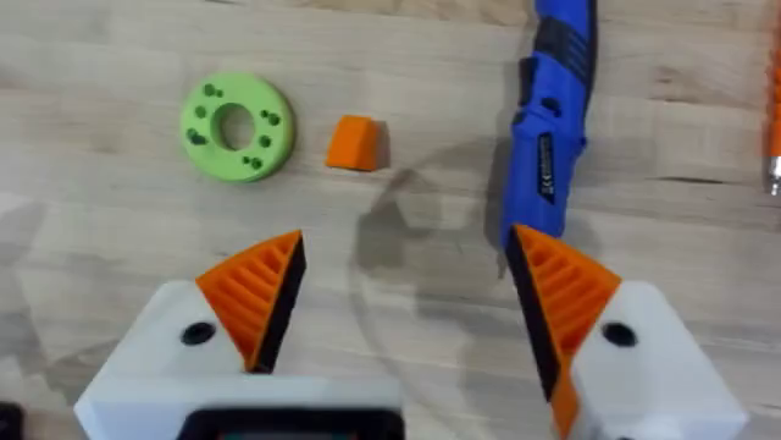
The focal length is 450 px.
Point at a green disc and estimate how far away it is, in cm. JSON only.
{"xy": [234, 126], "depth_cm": 37.6}
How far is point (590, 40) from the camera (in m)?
0.320
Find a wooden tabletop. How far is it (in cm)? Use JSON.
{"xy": [99, 232], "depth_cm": 39.5}
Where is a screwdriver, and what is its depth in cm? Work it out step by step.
Pixel: (552, 122)
Edges: (513, 119), (584, 129)
Size in the image = sqrt((584 - 513)^2 + (129 - 119)^2) = 72 px
Physical size: about 5.0 cm
Distance = focal length * physical size / size in the image = 450 * 5.0 / 72 = 31.2 cm
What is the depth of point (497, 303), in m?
0.373
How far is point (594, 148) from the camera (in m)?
0.357
